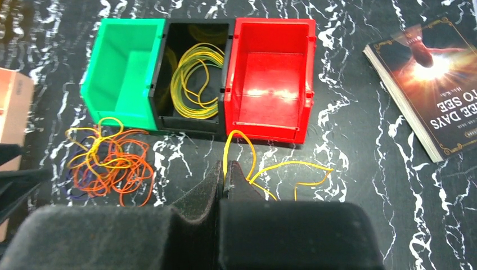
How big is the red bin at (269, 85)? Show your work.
True size ≈ 18.2 cm
Edge pixels: (264, 139), (278, 19)
Size in pixels = sqrt((278 - 264)^2 + (139 - 19)^2) = 121 px
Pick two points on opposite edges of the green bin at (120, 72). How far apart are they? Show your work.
True size ≈ 17.0 cm
Edge pixels: (118, 118), (125, 19)
Size in pixels = sqrt((125 - 118)^2 + (118 - 19)^2) = 99 px
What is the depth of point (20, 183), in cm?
26.5
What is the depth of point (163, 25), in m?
0.398
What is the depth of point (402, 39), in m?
0.396
